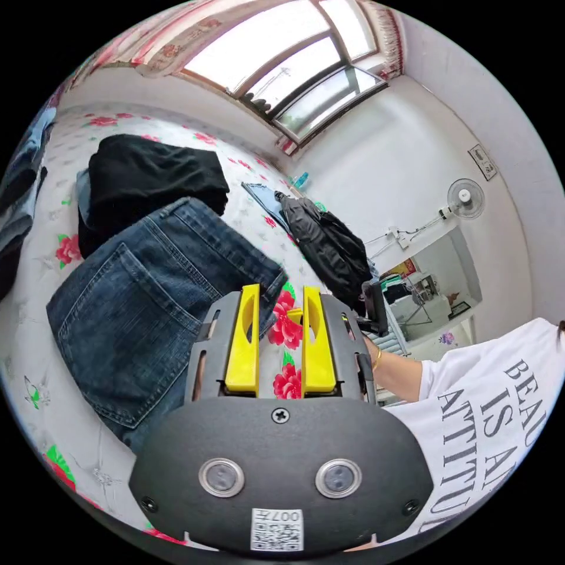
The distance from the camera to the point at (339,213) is 182.5 cm.
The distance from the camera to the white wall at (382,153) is 128.7 cm.
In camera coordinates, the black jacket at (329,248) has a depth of 84.1 cm.
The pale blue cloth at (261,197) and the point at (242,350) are 103.5 cm apart.
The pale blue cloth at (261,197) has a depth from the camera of 92.5 cm.
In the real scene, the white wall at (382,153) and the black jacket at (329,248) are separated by 159.1 cm, point to point.
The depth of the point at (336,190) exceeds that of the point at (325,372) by 167.6 cm.
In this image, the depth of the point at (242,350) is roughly 7.3 cm.
